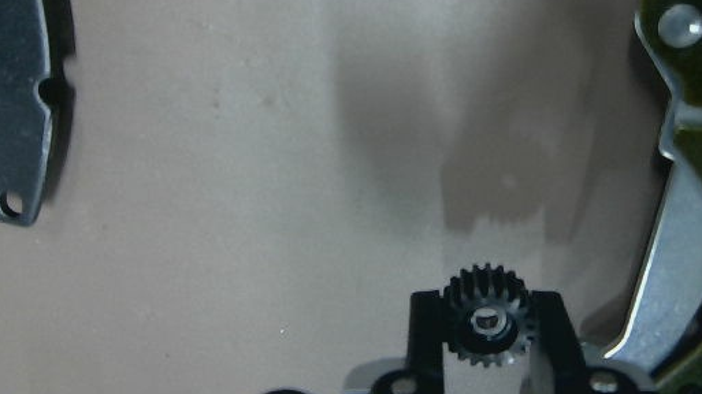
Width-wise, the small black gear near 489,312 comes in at 1.9 cm.
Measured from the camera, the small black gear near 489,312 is 14.4 cm away.
